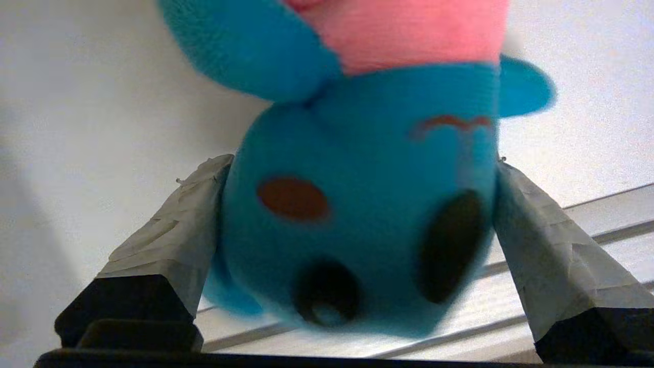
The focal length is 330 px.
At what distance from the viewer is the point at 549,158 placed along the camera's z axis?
18.2 centimetres

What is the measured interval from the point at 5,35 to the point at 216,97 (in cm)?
10.5

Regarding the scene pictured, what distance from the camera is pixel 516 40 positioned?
0.540 ft

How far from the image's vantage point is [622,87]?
0.172 meters

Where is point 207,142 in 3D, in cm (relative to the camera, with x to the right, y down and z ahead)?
(-6.5, -2.5, 17.5)

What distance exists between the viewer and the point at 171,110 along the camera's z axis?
0.171 meters

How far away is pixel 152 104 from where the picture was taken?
170 mm

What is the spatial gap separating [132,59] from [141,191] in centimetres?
6.9

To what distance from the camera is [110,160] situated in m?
0.177

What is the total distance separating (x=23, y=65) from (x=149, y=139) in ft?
0.227

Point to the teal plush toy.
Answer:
(358,204)

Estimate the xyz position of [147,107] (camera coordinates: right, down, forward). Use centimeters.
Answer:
(-9.4, -4.3, 17.0)

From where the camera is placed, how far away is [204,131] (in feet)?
0.570

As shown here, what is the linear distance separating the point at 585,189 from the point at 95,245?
28.4 centimetres

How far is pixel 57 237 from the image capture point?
0.188 m
